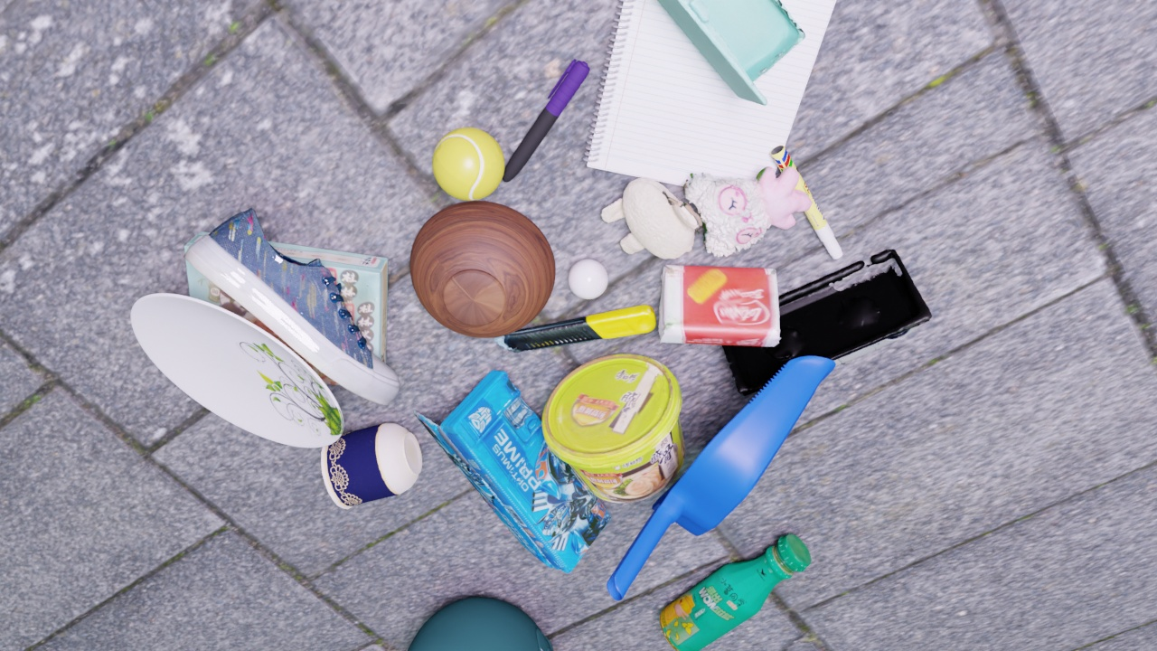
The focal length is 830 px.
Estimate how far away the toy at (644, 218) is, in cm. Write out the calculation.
Edge pixels: (626, 186), (690, 251)
Actual size ≈ 8.5 cm
Size in pixels = √((690 - 626)² + (251 - 186)²) = 91 px
Distance = focal length · actual size / size in pixels = 830 · 8.5 / 91 = 77.5 cm
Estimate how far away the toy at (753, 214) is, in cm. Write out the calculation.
Edge pixels: (705, 244), (811, 200)
Actual size ≈ 10.6 cm
Size in pixels = √((811 - 705)² + (244 - 200)²) = 115 px
Distance = focal length · actual size / size in pixels = 830 · 10.6 / 115 = 76.5 cm
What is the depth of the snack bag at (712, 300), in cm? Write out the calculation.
Edge pixels: (660, 303), (779, 307)
Actual size ≈ 11.6 cm
Size in pixels = √((779 - 660)² + (307 - 303)²) = 119 px
Distance = focal length · actual size / size in pixels = 830 · 11.6 / 119 = 80.9 cm
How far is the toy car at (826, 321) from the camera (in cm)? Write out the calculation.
Edge pixels: (727, 362), (915, 285)
Actual size ≈ 20.3 cm
Size in pixels = √((915 - 727)² + (362 - 285)²) = 203 px
Distance = focal length · actual size / size in pixels = 830 · 20.3 / 203 = 83.0 cm
